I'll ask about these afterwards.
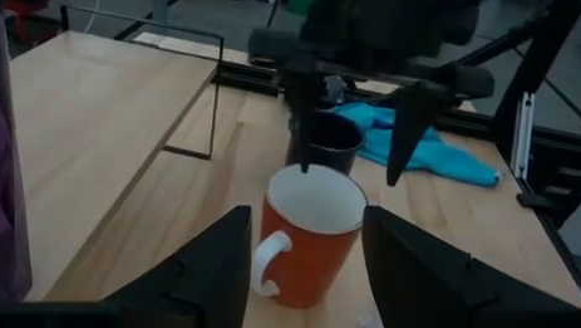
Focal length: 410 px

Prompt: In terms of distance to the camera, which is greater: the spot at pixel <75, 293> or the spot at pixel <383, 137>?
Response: The spot at pixel <383, 137>

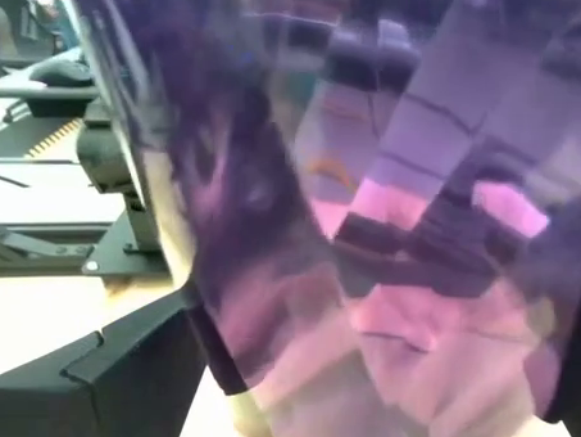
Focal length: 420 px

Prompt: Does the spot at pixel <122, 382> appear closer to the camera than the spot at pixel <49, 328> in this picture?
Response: Yes

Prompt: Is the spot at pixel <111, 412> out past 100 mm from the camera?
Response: No

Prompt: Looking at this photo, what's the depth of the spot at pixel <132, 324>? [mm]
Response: 79 mm

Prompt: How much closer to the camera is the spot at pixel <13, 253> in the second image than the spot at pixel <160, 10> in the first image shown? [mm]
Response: 2510 mm

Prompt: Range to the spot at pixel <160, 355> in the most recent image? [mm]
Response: 79 mm

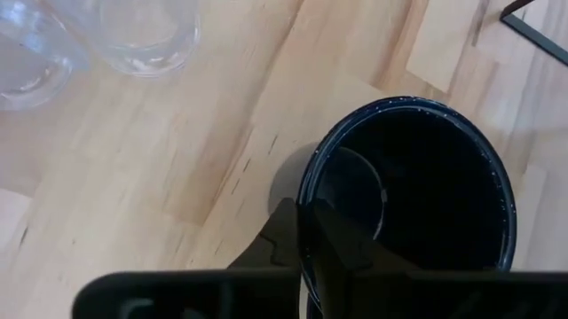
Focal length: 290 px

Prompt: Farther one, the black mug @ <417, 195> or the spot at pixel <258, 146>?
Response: The spot at pixel <258, 146>

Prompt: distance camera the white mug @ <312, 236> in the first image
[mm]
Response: 343 mm

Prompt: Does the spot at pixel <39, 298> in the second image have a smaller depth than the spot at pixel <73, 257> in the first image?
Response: No

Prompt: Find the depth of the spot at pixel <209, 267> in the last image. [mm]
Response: 179 mm

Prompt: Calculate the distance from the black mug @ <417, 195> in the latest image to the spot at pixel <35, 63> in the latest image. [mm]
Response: 226 mm

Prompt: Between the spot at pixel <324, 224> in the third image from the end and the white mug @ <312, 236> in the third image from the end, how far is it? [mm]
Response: 15 mm

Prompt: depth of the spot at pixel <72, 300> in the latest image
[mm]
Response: 160 mm

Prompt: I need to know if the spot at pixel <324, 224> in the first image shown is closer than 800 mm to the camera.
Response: Yes

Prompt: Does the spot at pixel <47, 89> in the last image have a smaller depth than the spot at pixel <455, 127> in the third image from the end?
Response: Yes

